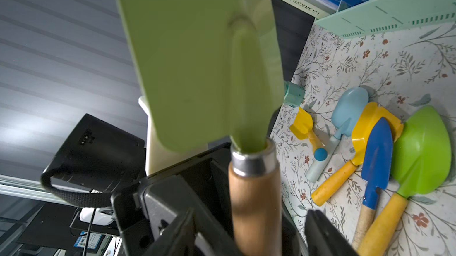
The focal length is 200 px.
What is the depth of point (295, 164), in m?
0.508
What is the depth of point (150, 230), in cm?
13.9
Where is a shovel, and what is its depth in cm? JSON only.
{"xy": [353, 99], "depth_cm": 37.2}
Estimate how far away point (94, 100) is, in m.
0.589
